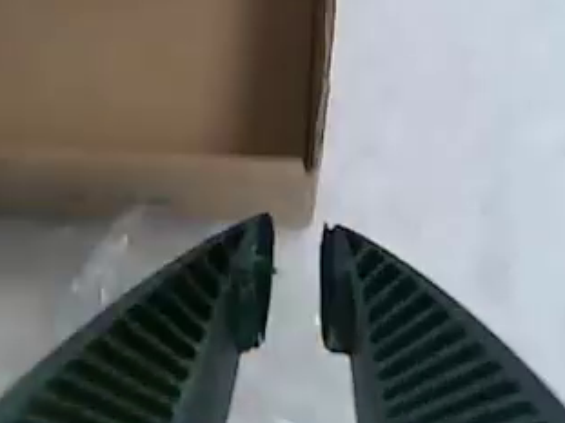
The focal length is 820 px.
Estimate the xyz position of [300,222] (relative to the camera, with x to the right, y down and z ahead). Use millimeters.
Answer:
(5, 3, 235)

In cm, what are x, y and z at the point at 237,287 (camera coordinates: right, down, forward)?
(-0.7, 1.1, 12.5)

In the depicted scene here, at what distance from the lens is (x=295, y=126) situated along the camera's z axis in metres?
0.254

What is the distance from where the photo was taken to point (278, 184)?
194 mm

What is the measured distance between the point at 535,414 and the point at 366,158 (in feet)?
0.535

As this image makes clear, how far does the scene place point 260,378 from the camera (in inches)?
9.06

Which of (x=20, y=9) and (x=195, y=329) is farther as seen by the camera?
(x=20, y=9)

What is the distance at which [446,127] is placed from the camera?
0.827 feet

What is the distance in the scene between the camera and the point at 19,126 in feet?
0.840

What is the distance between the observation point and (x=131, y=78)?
10.25 inches

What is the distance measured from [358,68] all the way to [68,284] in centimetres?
10.9

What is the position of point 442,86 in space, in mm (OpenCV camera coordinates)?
(51, -40, 257)

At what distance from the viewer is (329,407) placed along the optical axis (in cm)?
22.7

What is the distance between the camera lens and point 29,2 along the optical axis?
269 mm

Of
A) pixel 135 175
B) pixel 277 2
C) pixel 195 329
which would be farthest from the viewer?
pixel 277 2

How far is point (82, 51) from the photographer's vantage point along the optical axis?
26.4 centimetres

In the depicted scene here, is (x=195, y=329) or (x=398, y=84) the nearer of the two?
(x=195, y=329)

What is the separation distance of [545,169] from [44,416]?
0.192 m

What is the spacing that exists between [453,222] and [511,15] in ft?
0.255

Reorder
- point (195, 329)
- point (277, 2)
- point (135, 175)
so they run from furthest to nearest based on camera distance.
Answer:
1. point (277, 2)
2. point (135, 175)
3. point (195, 329)

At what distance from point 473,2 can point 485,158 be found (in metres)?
0.057

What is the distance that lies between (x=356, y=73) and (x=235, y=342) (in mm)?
150
